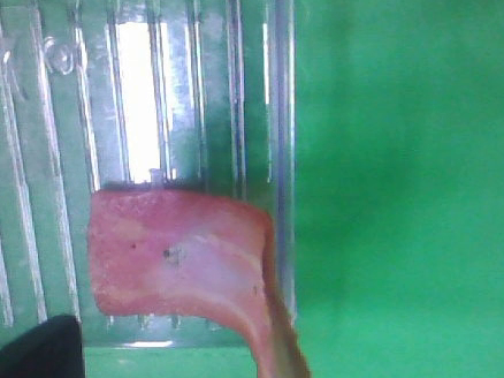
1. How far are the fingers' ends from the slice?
2.7 inches
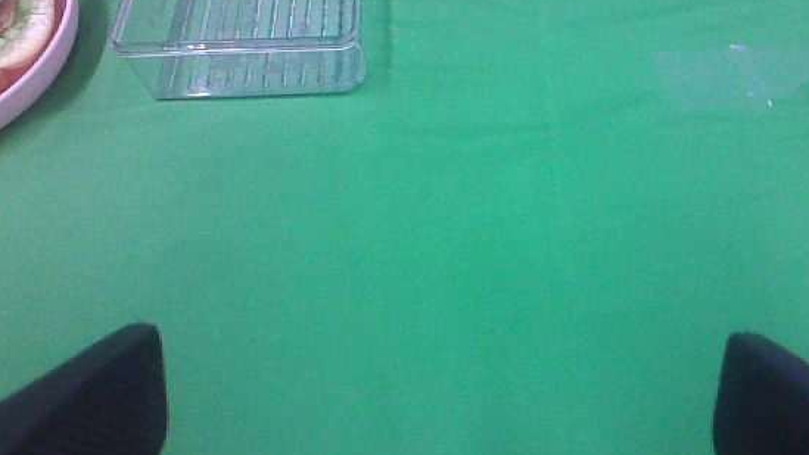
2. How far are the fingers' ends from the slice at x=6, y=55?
16.0 inches
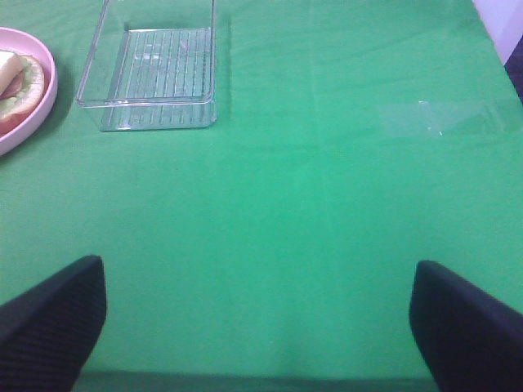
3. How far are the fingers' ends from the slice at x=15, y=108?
16.0 inches
